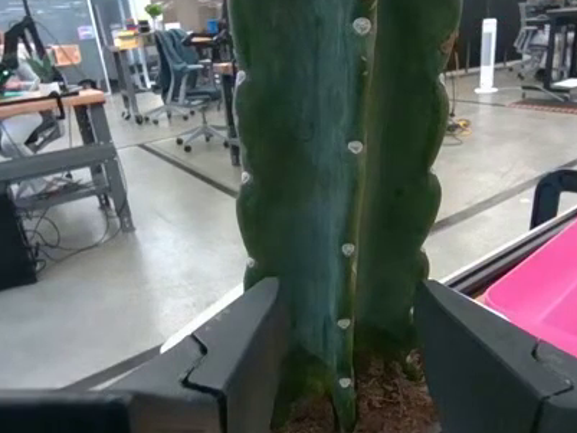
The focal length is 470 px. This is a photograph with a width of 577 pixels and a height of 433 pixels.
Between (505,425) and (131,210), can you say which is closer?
(505,425)

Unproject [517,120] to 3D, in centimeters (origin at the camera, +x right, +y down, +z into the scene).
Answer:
(208.7, -87.9, 412.6)

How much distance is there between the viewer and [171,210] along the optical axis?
3.057 m

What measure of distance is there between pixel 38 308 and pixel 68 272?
0.317 meters

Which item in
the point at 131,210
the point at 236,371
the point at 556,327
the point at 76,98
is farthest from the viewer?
the point at 131,210

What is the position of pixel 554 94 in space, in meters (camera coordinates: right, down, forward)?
(2.829, -1.300, 4.778)

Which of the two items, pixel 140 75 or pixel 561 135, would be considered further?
pixel 140 75

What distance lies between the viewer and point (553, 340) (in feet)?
1.223

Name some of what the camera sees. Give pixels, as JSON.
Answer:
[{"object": "tall green cactus", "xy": [340, 174]}]

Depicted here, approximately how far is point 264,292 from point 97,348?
6.408 ft

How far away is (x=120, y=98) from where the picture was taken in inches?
188.83

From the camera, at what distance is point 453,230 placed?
2.364 m

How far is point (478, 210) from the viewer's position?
252.3 cm

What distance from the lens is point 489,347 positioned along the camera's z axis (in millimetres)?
70

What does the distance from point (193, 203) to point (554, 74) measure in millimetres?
4206

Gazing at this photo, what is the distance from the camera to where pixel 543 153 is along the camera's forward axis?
3285 millimetres

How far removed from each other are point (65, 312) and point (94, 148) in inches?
35.90

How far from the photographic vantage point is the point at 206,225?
281.2cm
